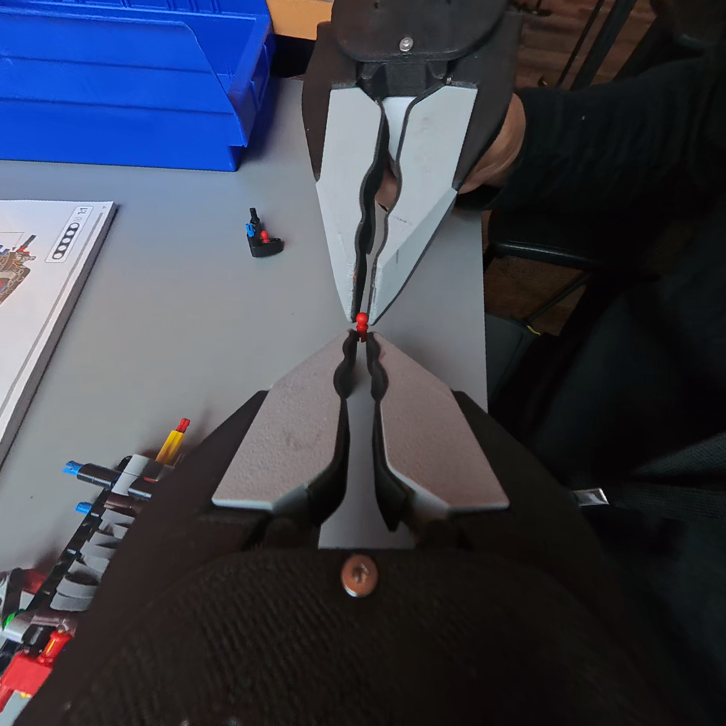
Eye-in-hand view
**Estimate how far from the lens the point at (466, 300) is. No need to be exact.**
~23 centimeters

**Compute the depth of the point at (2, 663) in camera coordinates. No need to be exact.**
~12 centimeters

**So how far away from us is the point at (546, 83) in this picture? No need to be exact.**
~185 centimeters

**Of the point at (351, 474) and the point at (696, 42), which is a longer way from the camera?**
the point at (696, 42)

